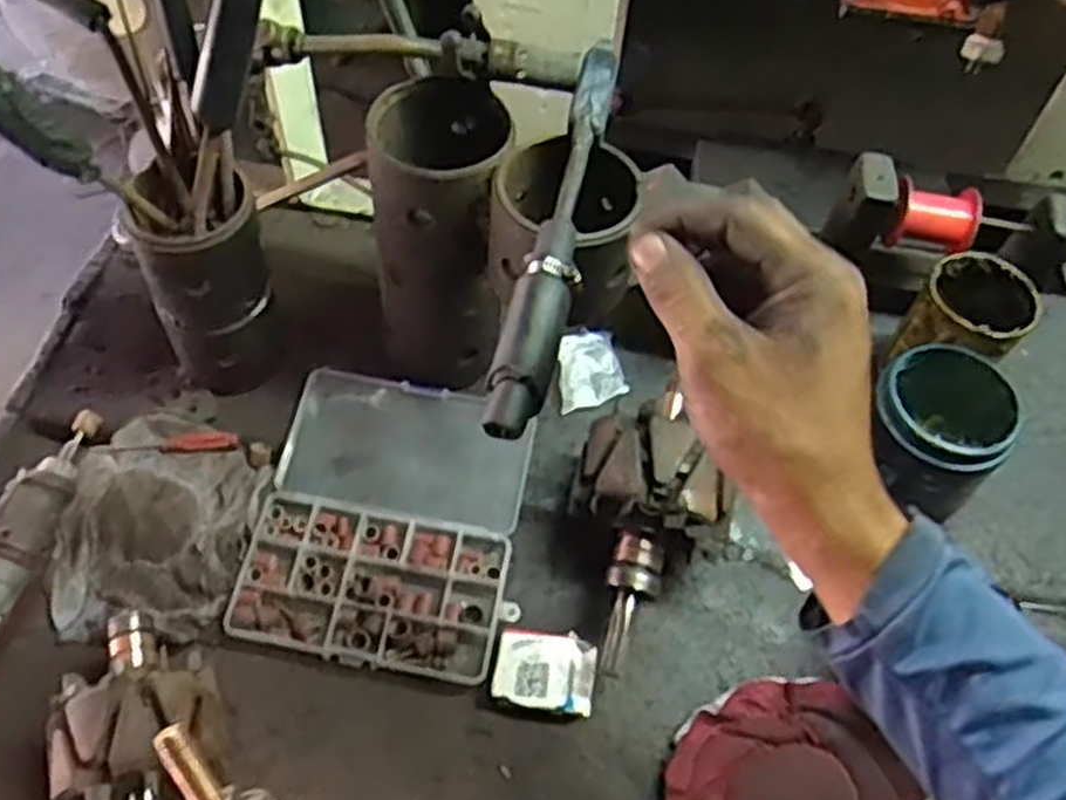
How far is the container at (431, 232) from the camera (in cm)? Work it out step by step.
Edges: (443, 75), (421, 383)
Real span across the view ~ 21.2 cm
Span in the image = sqrt((443 - 421)**2 + (383 - 75)**2) = 309 px
Focal length ~ 920 px
Distance from the camera = focal length * real span / span in the image = 920 * 21.2 / 309 = 63.1 cm
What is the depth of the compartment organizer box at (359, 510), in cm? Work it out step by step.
Edges: (424, 387), (357, 668)
Real span across the view ~ 20.0 cm
Span in the image = sqrt((424 - 357)**2 + (668 - 387)**2) = 289 px
Distance from the camera = focal length * real span / span in the image = 920 * 20.0 / 289 = 63.7 cm
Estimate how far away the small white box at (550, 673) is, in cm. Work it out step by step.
Edges: (494, 665), (596, 678)
Real span across the view ~ 6.5 cm
Span in the image = sqrt((596 - 494)**2 + (678 - 665)**2) = 103 px
Distance from the camera = focal length * real span / span in the image = 920 * 6.5 / 103 = 58.1 cm
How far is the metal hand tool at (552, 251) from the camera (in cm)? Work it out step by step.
Edges: (613, 49), (502, 438)
Real span across the view ~ 21.6 cm
Span in the image = sqrt((613 - 502)**2 + (438 - 49)**2) = 405 px
Distance from the camera = focal length * real span / span in the image = 920 * 21.6 / 405 = 49.1 cm
